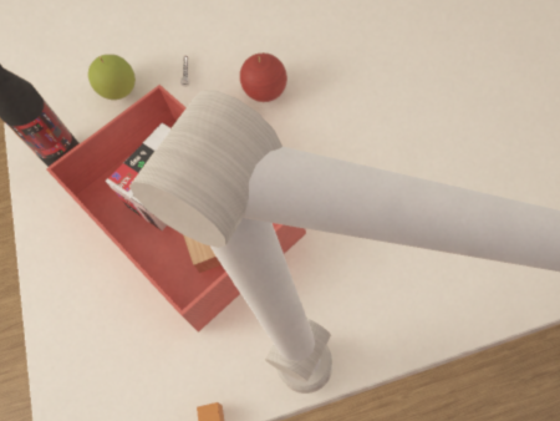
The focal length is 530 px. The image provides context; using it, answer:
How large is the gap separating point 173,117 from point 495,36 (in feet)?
1.776

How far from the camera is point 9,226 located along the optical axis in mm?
1627

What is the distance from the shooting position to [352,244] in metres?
0.727

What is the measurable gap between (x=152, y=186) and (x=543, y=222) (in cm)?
22.8

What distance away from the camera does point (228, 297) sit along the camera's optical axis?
2.269 ft

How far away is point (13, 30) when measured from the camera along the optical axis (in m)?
1.011

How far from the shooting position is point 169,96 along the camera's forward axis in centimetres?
79.4

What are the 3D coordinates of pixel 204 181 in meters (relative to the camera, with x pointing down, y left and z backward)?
(-0.012, 0.033, -0.240)

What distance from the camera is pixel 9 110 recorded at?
2.371 ft

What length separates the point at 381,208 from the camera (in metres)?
0.275

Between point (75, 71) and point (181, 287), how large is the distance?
45.2cm

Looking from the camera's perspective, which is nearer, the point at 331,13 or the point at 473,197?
the point at 473,197

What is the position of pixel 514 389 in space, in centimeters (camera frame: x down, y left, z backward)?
(43.6, -57.3, -121.3)

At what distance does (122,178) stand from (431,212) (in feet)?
1.759

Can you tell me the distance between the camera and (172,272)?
2.425 ft
